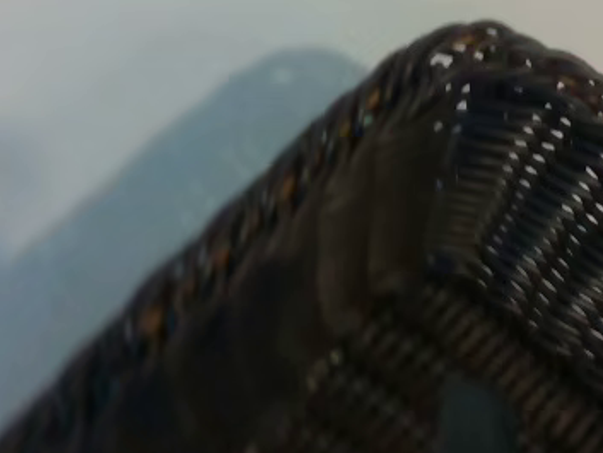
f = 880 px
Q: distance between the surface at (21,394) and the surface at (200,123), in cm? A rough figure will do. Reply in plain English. About 10 centimeters apart.
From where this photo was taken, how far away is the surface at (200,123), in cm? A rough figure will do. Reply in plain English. Approximately 31 centimeters.
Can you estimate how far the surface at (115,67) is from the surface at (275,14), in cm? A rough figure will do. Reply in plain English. Close to 6 centimeters.
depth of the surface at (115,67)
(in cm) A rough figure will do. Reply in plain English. The surface at (115,67) sits about 31 centimeters away.
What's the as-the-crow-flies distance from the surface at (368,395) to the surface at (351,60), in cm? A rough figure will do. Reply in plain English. Best guess: 12 centimeters.
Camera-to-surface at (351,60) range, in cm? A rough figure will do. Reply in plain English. About 33 centimeters.
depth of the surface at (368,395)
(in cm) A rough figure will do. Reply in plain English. Close to 29 centimeters.
